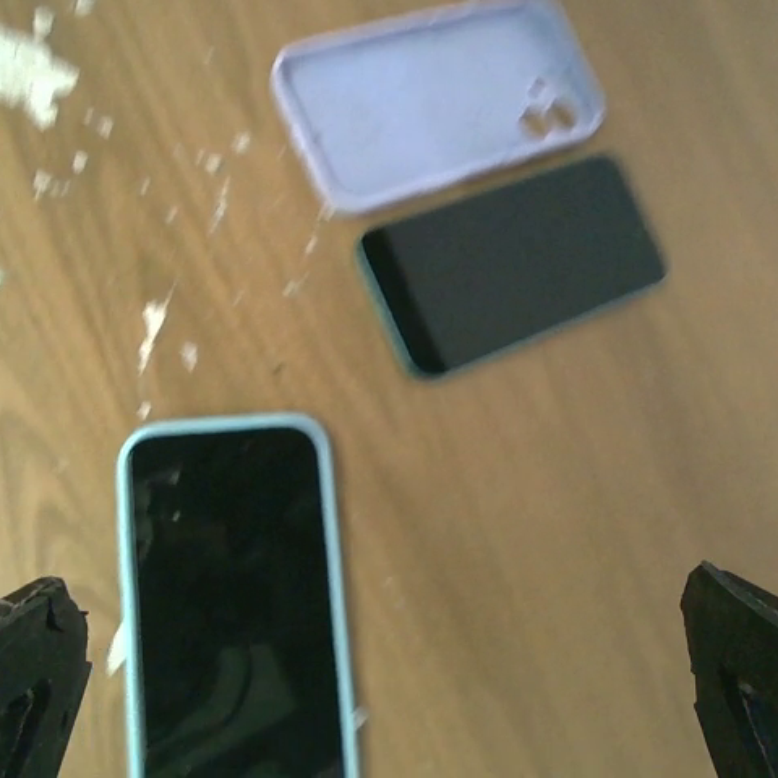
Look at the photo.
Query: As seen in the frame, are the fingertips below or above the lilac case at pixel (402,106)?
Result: Below.
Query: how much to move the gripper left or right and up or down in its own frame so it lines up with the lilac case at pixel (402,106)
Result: Right by 0.9cm and up by 6.1cm.
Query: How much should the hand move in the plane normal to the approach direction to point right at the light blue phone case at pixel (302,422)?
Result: Left by 3.1cm and down by 4.6cm.
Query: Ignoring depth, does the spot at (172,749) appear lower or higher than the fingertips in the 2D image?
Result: Lower.
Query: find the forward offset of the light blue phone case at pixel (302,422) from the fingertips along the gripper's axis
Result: 14.1cm.
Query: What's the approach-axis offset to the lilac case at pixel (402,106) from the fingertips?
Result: 24.2cm.
